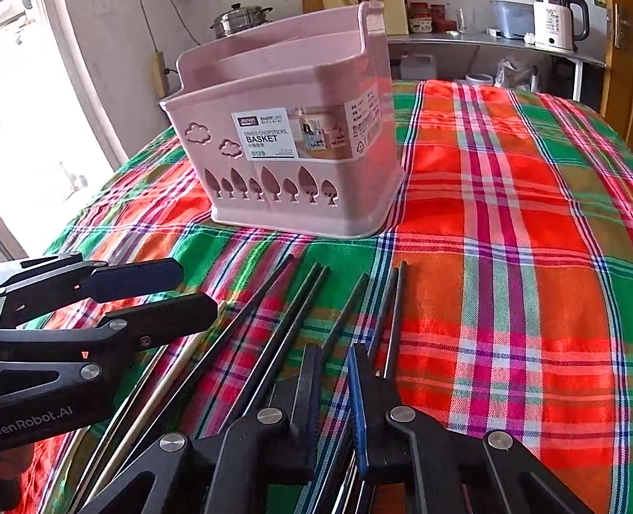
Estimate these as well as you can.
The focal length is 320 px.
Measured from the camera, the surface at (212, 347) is 15.9 cm away.
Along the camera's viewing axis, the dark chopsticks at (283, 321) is 16.3 cm out.
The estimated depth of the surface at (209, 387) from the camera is 14.6 cm.
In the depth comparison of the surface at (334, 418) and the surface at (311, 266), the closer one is the surface at (334, 418).
